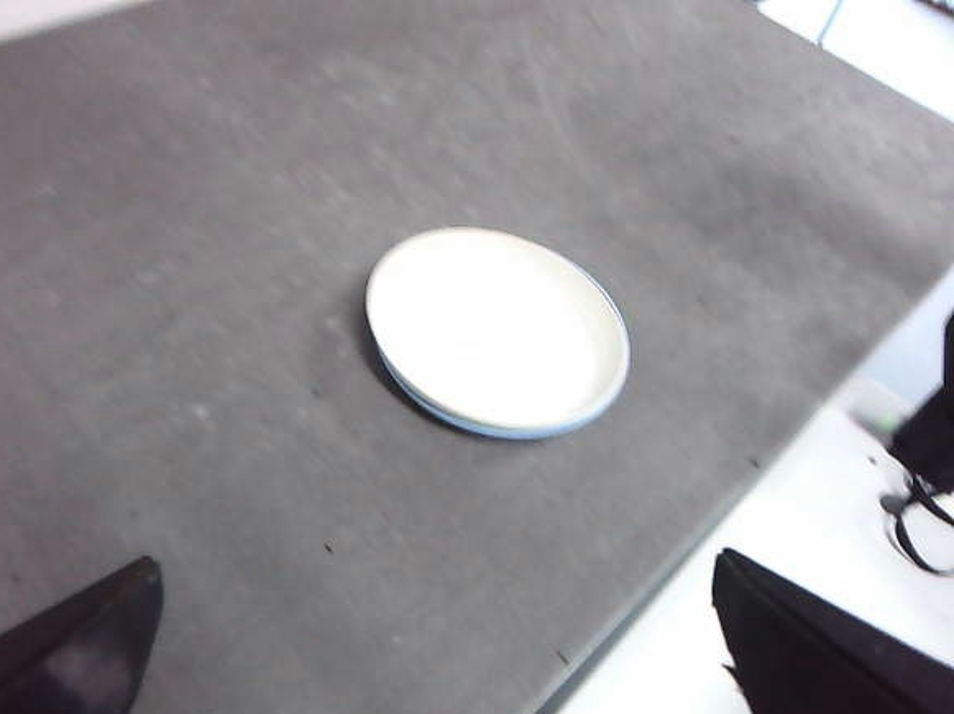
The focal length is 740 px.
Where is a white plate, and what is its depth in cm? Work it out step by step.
Position in the image: (496, 332)
Opposite edges: (372, 277), (618, 390)
Span in pixels = √((618 - 372)² + (390 - 277)²) = 271 px
Physical span ≈ 20.5 cm
Distance from the camera = focal length × physical span / span in pixels = 740 × 20.5 / 271 = 56.0 cm
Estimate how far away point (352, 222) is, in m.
0.659
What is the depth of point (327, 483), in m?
0.502
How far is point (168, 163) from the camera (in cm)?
67.0
